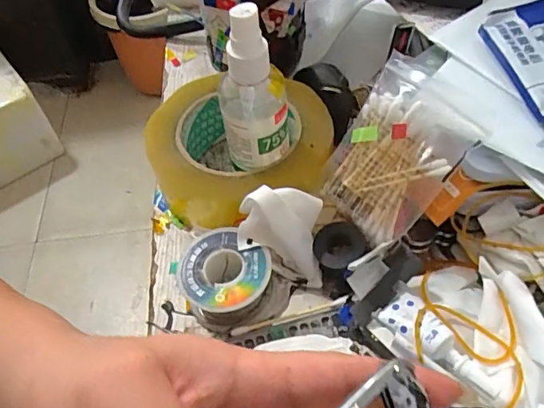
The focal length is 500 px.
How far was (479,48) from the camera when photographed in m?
0.313

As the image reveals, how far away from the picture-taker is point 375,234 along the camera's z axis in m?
0.298

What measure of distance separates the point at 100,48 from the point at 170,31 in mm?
1159

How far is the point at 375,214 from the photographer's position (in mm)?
295

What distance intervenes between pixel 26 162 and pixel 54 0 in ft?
1.630

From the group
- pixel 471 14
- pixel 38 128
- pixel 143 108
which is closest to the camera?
pixel 471 14

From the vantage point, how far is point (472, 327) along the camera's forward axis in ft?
0.900

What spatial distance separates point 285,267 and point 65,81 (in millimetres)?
1490

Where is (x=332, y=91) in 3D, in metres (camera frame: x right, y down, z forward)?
(0.043, -0.080, 0.355)

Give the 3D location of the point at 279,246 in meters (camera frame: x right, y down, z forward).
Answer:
(0.004, 0.025, 0.289)

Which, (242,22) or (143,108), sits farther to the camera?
(143,108)

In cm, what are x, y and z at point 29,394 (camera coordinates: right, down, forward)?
(-8.5, 6.7, 17.5)

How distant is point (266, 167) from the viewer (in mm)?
310

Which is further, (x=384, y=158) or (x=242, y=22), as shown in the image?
(x=384, y=158)

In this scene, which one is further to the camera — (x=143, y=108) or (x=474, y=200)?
(x=143, y=108)

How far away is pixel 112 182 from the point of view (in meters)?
1.361

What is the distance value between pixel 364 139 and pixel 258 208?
0.249ft

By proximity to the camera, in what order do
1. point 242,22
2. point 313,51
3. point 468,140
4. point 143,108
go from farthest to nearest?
1. point 143,108
2. point 313,51
3. point 468,140
4. point 242,22

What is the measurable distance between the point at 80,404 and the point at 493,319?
0.217 meters

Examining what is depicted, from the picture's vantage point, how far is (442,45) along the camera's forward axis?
0.328 m

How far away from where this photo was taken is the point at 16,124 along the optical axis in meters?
1.334

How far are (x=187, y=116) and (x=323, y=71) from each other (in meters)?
0.128

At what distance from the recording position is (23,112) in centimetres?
132.4
